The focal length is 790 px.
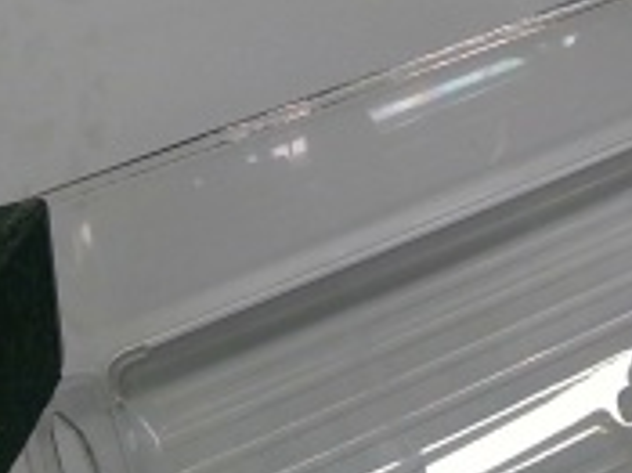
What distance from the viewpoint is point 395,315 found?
0.730 ft

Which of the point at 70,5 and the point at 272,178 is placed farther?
the point at 70,5

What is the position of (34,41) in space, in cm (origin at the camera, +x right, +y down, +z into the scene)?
(-10.4, -7.2, 28.4)

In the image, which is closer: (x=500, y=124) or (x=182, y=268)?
(x=182, y=268)

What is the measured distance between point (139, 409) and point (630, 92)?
0.184 m

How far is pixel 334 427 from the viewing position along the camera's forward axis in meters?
0.208

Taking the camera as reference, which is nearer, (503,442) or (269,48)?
(503,442)

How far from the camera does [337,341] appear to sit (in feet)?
0.721

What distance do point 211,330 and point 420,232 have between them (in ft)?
0.223

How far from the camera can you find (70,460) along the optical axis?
206 mm

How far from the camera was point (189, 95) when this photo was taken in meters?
0.267

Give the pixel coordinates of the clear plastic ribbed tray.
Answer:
(471, 463)

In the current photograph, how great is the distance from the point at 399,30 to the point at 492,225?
0.085 m

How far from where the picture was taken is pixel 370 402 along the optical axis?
21.1cm

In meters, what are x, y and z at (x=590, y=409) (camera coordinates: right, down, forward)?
(0.071, 0.045, 0.207)

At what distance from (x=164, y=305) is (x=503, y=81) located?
0.441ft

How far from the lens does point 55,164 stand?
0.255 m

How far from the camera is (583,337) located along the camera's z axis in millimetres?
217
